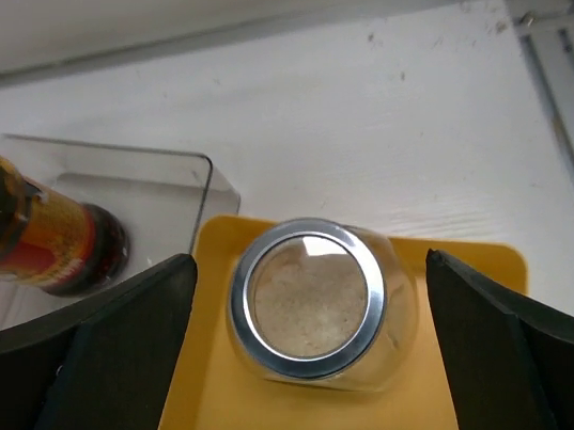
How far left or right of the fingertips is the yellow tray at (x=223, y=412)?
A: right: 57 mm
B: left: 57 mm
Answer: B: left: 57 mm
sideways offset the silver-rimmed jar at (x=324, y=304) vs gripper
Report lengths in mm.
Answer: right: 5 mm
